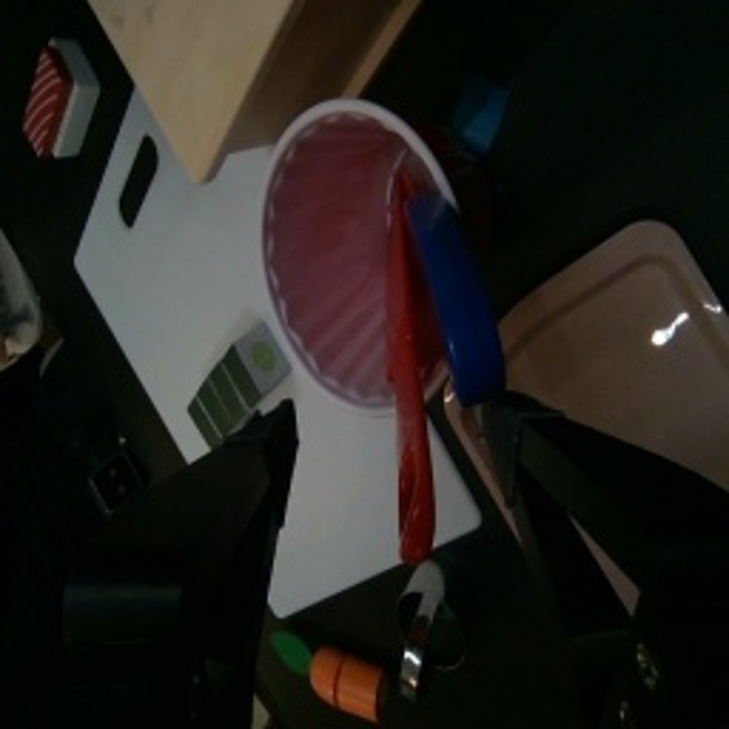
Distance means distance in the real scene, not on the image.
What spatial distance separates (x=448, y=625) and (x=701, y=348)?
0.773 ft

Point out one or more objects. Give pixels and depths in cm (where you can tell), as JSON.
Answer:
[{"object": "blue knife", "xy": [457, 286], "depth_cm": 13.2}, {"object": "red knife", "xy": [414, 400]}]

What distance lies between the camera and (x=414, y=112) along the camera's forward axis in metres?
0.269

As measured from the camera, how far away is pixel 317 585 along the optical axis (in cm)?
44.5

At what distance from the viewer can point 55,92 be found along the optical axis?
15.27 inches

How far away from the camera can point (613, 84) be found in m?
0.217

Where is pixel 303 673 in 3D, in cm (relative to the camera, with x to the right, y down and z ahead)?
(-7.2, 25.9, 49.7)

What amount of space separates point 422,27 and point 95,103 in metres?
0.319

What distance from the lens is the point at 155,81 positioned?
0.221 m

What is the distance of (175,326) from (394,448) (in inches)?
9.47

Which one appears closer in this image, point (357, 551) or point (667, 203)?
point (667, 203)

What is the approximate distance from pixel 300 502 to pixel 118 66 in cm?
32.6

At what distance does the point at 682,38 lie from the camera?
200 mm

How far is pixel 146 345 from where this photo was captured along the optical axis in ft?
1.536

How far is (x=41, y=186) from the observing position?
1.572 feet

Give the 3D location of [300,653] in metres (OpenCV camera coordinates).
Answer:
(-0.074, 0.238, 0.489)

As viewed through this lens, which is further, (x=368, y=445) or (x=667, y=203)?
(x=368, y=445)

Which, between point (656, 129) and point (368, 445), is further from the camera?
point (368, 445)
